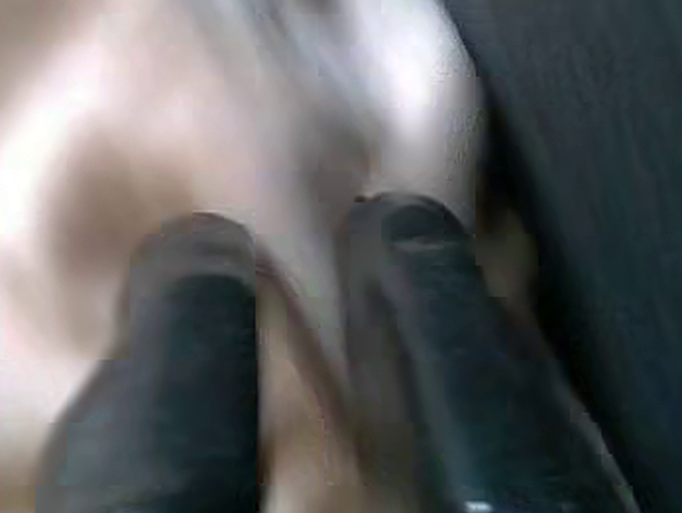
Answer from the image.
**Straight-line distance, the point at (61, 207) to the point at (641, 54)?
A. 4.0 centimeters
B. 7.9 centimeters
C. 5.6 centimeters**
B

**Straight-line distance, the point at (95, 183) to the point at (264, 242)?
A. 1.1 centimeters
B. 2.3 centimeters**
B

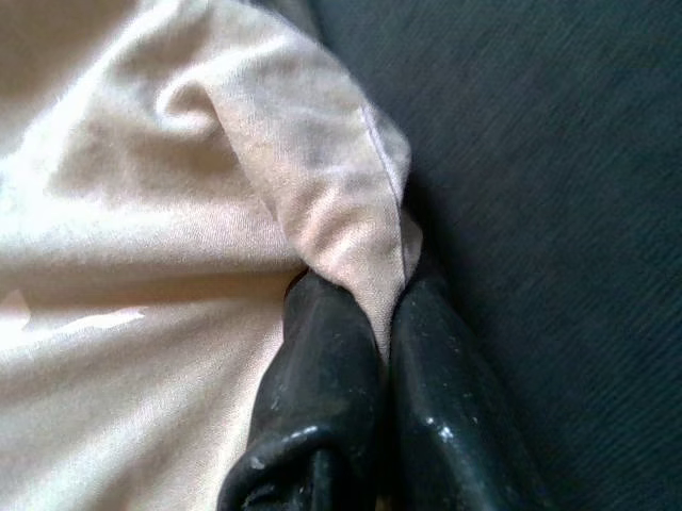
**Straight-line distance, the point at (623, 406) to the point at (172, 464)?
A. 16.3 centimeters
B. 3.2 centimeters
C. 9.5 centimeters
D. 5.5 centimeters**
C

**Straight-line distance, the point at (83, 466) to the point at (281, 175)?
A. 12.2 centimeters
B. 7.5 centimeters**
B

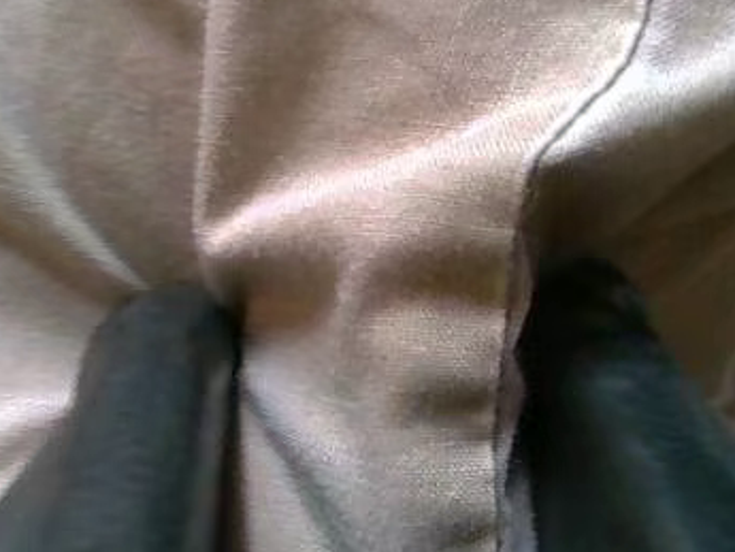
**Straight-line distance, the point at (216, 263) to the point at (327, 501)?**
2.5 centimeters

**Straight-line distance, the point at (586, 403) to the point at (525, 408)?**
0.7 centimeters

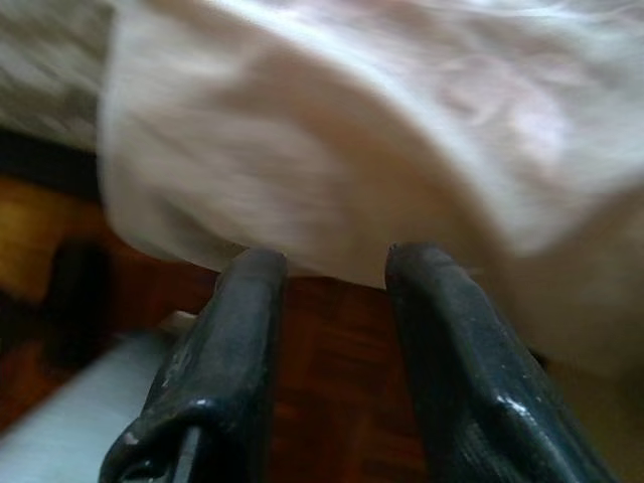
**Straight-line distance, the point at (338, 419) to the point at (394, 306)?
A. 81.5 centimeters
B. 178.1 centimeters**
A

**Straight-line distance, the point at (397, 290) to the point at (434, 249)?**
1.2 centimeters

